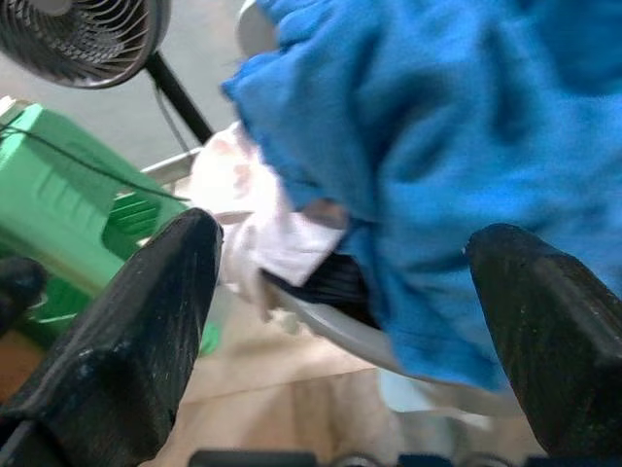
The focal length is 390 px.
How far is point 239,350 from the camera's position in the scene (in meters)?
0.909

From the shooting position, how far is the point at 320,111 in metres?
0.129

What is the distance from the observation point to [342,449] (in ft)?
2.317

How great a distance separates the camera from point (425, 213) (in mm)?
124

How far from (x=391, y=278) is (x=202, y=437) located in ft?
2.719

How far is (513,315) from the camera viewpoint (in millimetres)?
80

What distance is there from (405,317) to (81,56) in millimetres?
578

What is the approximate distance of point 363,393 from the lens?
74.5 centimetres

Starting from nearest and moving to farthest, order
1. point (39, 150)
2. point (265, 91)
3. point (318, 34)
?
point (318, 34), point (265, 91), point (39, 150)

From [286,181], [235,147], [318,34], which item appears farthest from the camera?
[235,147]

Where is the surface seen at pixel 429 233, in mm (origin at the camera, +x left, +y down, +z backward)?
(-37, 1, -124)

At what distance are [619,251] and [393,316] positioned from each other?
84 mm

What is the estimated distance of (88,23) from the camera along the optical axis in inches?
19.70

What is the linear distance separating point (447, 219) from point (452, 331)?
52mm

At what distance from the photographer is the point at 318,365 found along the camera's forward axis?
813 millimetres

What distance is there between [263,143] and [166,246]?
11.7 cm

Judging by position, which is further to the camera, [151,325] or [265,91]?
[265,91]

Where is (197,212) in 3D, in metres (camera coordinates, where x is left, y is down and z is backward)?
(0.027, -0.004, -0.093)

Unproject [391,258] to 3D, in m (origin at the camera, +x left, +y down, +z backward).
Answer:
(-0.031, 0.011, -0.154)

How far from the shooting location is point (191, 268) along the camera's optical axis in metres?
0.079

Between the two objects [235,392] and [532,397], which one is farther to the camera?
[235,392]

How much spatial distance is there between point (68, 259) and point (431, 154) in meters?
0.686
